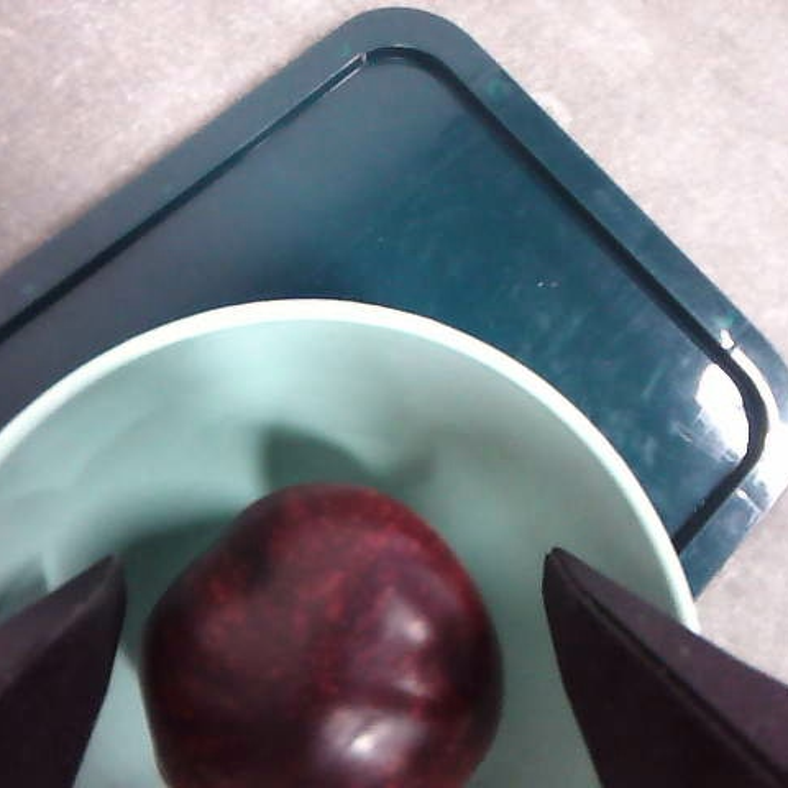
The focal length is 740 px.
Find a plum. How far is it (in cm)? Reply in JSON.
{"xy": [322, 645], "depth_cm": 10.6}
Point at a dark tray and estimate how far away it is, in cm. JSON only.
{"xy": [490, 215], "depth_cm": 19.6}
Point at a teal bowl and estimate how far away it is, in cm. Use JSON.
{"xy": [294, 378], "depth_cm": 14.2}
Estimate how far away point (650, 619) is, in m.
0.095
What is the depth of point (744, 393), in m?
0.193
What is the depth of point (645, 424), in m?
0.189
